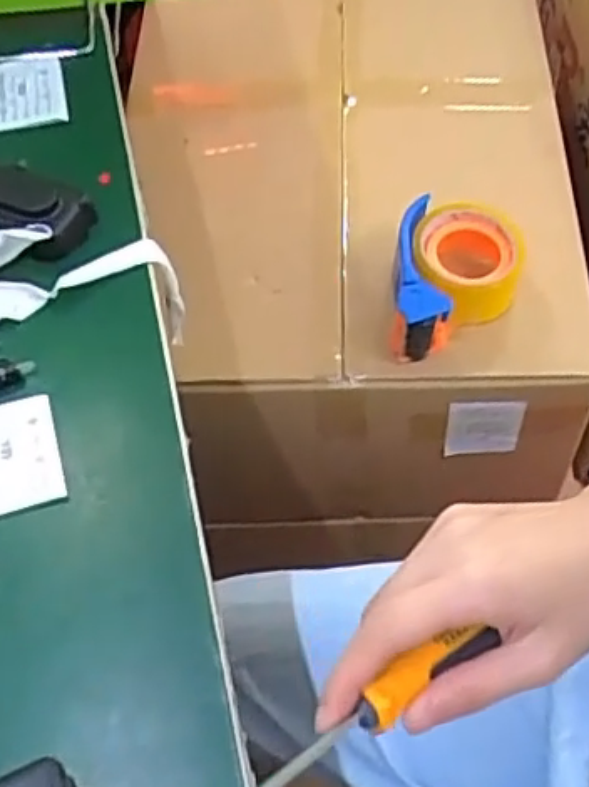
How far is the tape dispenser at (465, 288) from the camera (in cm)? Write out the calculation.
Endpoints: (422, 194), (422, 360)
Actual size ≈ 14.0 cm
Size in the image = 360 − 194 = 166 px
Focal length ≈ 930 px
Distance = focal length × actual size / size in the image = 930 × 14.0 / 166 = 78.4 cm
